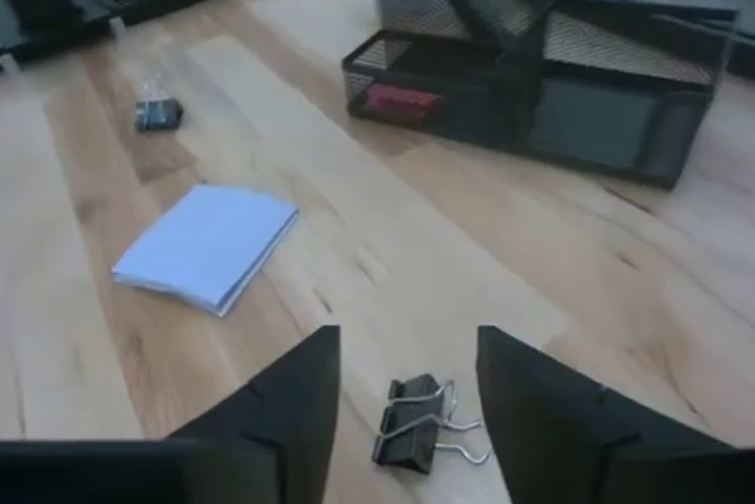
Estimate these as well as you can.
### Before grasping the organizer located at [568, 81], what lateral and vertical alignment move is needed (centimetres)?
12.7 cm to the right / 5.3 cm up

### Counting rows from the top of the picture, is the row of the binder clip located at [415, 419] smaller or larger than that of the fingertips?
larger

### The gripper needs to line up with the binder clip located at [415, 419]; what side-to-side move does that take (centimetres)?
0.9 cm to the right

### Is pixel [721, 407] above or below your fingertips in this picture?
below

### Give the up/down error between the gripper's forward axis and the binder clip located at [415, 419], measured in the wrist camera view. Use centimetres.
6.1 cm down

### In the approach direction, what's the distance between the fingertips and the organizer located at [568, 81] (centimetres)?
25.0 cm

